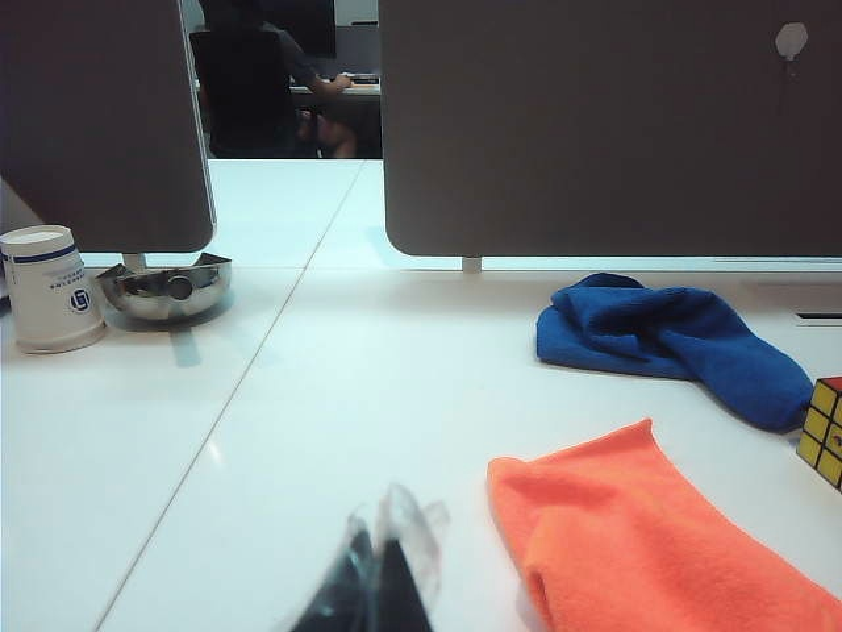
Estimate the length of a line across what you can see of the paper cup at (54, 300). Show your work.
Real size ~ 11.2 cm
Opposite edges: (42, 226), (63, 352)
Size in the image = sqrt((63 - 42)**2 + (352 - 226)**2) = 128 px
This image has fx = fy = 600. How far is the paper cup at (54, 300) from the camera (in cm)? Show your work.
Distance = focal length * real size / size in the image = 600 * 11.2 / 128 = 52.5 cm
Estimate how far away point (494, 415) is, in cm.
43.8
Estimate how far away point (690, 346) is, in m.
0.479
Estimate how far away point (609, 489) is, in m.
0.338
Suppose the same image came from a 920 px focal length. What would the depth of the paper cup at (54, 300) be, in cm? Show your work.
Distance = focal length * real size / size in the image = 920 * 11.2 / 128 = 80.5 cm
